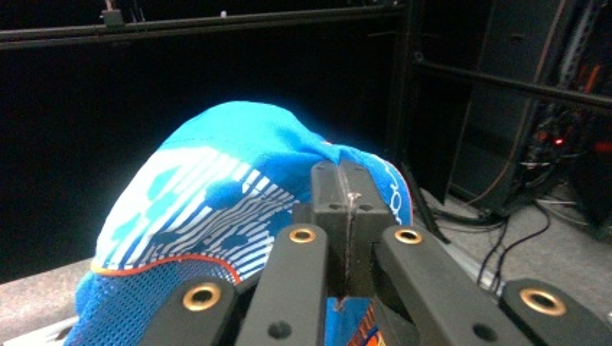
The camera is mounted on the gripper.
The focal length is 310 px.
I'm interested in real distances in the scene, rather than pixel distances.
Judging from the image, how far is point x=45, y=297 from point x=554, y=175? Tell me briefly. Estimated: 2.49 m.
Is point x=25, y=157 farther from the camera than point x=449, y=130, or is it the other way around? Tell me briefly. Point x=449, y=130 is further away.
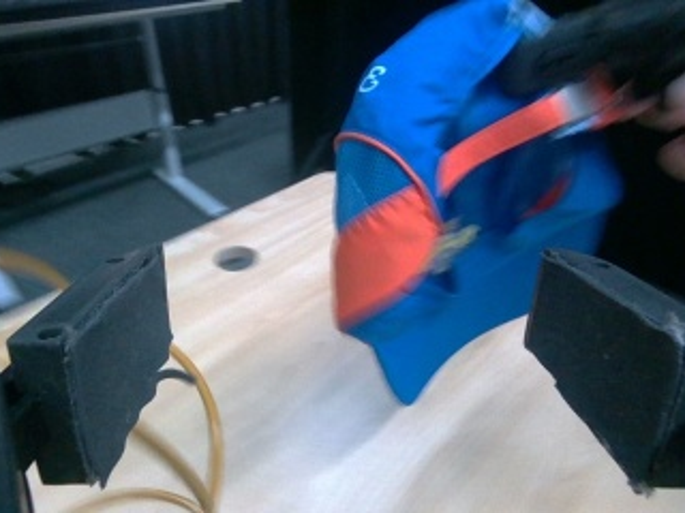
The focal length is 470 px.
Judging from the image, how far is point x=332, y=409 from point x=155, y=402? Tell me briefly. Estimated: 0.15 m.
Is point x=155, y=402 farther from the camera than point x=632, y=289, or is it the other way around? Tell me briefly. Point x=155, y=402 is further away.
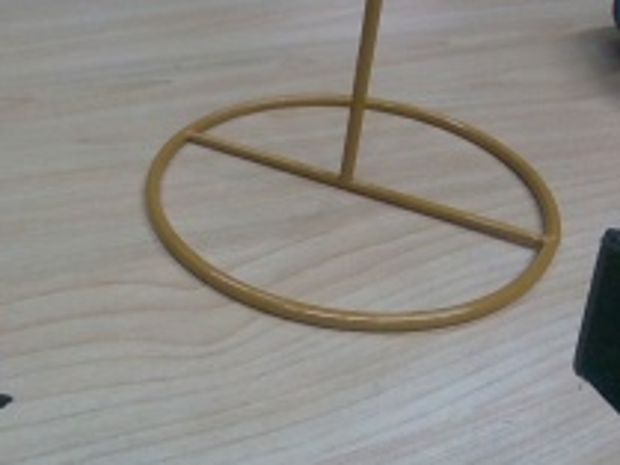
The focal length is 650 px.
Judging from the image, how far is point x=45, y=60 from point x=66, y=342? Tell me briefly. Estimated: 0.23 m.
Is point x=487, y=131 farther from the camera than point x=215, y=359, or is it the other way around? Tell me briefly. Point x=487, y=131 is further away.
